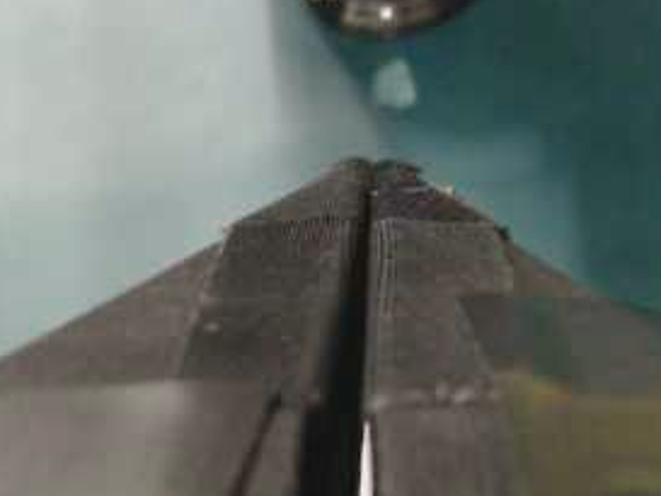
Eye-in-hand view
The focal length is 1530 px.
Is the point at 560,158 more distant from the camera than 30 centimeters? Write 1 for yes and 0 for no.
1
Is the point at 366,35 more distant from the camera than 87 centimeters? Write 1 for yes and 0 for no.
0
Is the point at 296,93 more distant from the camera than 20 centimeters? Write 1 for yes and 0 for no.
1
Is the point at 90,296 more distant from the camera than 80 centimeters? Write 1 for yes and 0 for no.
0
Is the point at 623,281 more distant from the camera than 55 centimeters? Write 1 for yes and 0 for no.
0
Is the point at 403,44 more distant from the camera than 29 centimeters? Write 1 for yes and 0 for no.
1
